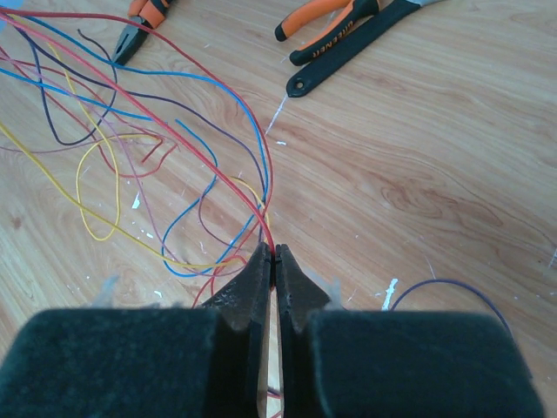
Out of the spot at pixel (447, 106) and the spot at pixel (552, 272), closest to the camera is the spot at pixel (552, 272).
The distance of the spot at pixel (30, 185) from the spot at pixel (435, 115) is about 17.9 inches.
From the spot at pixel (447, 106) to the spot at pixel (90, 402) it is 11.6 inches.
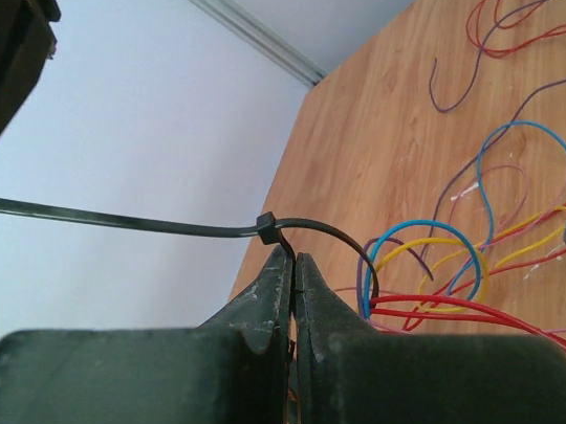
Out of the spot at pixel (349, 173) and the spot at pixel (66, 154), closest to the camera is the spot at pixel (349, 173).
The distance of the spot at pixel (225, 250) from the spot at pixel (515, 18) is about 19.4 inches.
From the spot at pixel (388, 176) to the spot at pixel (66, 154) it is 17.8 inches.
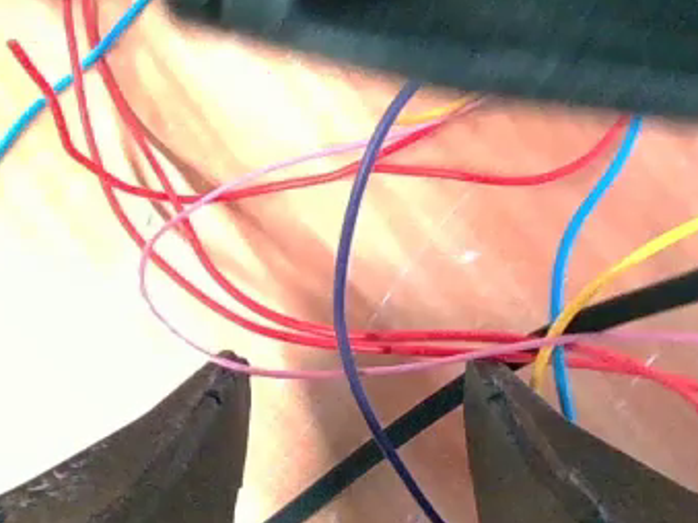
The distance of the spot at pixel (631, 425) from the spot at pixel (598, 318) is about 0.9 inches.
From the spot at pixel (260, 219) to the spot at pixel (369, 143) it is 1.2 inches.
